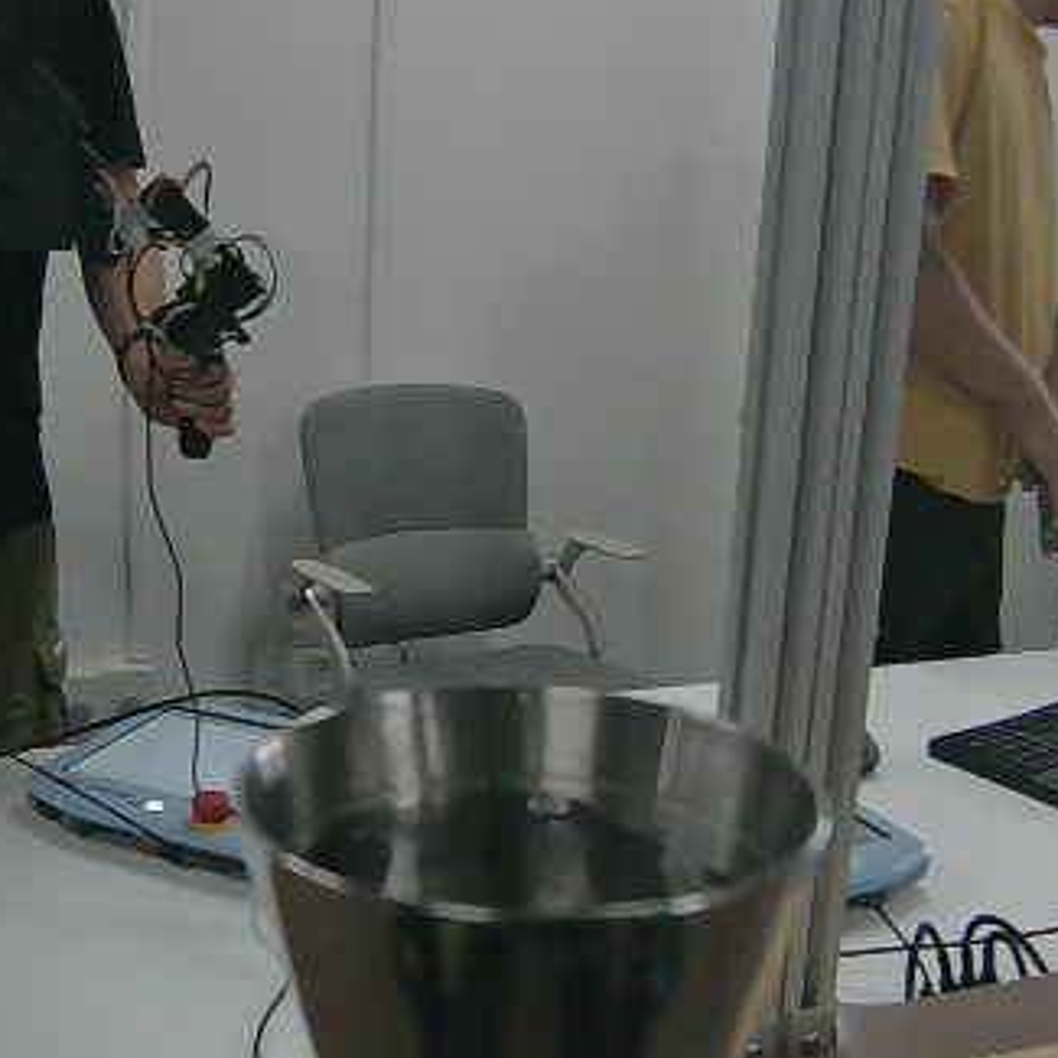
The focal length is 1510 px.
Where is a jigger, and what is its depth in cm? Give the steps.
Pixel: (597, 968)
Edges: (297, 989), (763, 989)
Size in the image = 763 − 297 = 466 px
True size ≈ 6.3 cm
Depth = focal length × true size ÷ size in the image = 1510 × 6.3 ÷ 466 = 20.4 cm
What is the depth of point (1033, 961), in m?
0.852
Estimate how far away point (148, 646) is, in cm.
259.4
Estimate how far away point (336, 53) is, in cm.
250.5
